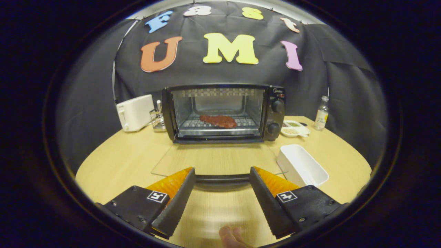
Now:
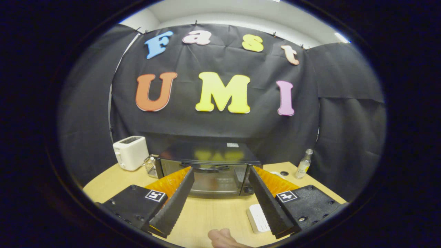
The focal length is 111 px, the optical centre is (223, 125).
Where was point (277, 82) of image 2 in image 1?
[281, 42]
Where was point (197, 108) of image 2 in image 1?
[204, 60]
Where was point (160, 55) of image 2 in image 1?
[163, 28]
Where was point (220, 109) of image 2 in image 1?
[228, 60]
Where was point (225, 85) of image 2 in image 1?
[231, 42]
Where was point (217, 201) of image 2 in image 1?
[237, 146]
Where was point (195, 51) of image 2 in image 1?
[197, 20]
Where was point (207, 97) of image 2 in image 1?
[214, 51]
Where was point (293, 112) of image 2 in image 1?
[301, 67]
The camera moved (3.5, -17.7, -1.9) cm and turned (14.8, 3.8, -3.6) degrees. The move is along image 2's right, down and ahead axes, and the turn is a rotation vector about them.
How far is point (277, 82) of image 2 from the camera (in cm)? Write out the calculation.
Match in image 1: (281, 42)
Lens distortion: too large to triangulate
Depth by eye: about 70.8 cm
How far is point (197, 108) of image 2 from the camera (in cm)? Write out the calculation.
Match in image 1: (204, 60)
Lens distortion: too large to triangulate
Depth by eye: about 67.5 cm
